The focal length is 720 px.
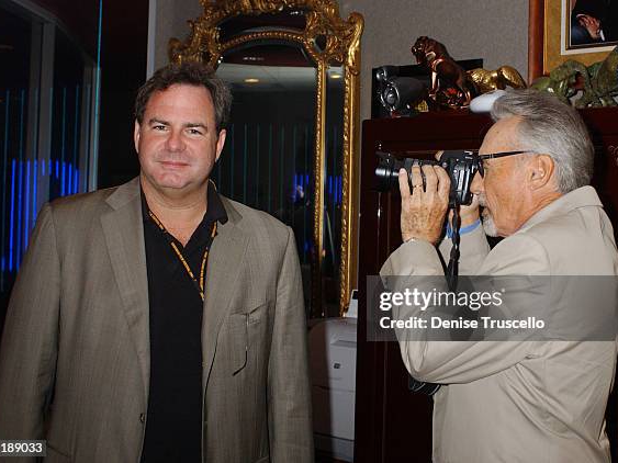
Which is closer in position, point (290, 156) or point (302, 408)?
point (302, 408)

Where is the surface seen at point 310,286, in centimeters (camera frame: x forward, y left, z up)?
(326, 0, -25)

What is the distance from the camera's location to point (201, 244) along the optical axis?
1614mm

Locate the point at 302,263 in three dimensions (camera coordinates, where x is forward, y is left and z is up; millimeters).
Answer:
(3291, 30, -148)

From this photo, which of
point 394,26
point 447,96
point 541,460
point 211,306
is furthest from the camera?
point 394,26

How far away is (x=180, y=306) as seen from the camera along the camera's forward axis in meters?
1.54

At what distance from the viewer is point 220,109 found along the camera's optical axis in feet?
5.48

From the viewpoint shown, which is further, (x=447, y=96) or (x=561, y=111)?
(x=447, y=96)

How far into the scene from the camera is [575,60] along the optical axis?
100 inches

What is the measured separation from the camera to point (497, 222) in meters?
1.45

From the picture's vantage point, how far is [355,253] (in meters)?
3.21

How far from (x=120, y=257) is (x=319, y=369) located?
1566mm

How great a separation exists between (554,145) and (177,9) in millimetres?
2865

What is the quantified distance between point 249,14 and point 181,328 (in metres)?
2.33

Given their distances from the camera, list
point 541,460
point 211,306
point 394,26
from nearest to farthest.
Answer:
point 541,460 < point 211,306 < point 394,26

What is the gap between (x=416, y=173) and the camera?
1473 mm

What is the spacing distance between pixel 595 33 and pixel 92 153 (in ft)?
8.12

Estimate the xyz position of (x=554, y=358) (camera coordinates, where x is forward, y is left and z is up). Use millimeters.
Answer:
(1279, -436, -225)

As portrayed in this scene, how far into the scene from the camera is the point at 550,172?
4.48ft

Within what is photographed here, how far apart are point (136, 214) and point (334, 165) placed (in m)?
1.73

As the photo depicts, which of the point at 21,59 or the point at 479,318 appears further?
the point at 21,59

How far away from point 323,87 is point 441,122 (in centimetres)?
91

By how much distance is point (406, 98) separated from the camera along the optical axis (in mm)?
2642
